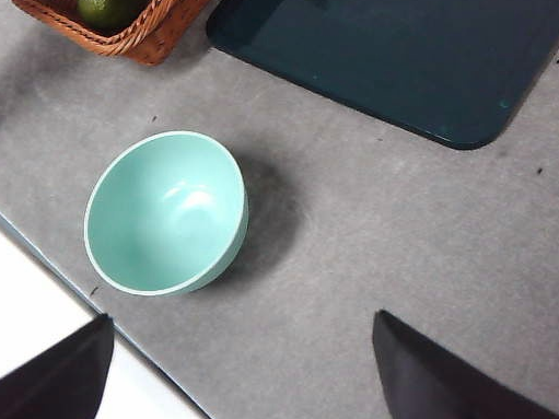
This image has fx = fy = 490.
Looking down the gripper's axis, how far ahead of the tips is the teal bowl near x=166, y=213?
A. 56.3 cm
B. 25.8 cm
B.
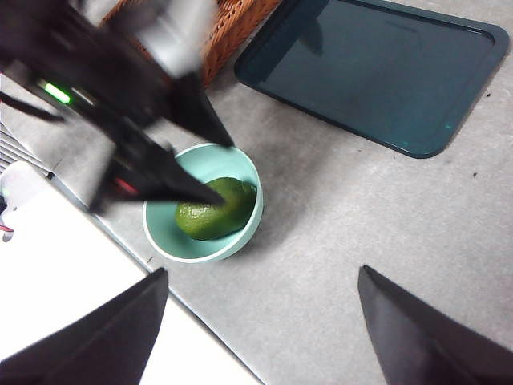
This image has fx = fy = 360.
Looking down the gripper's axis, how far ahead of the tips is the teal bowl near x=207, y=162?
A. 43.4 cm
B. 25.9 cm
B.
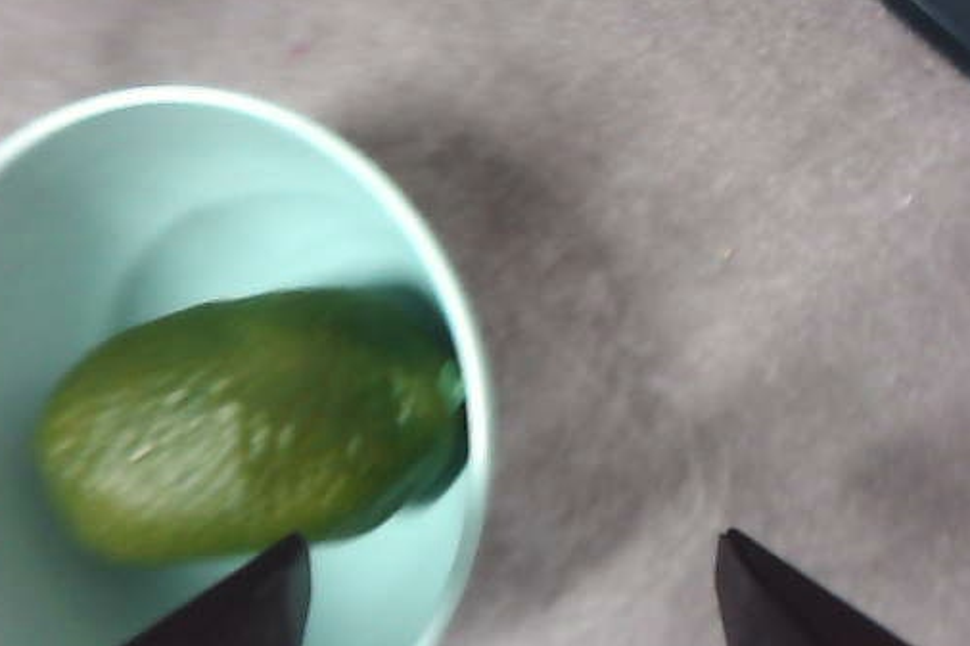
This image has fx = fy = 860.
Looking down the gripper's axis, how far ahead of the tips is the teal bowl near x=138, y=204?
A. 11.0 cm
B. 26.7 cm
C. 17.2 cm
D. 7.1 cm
D.
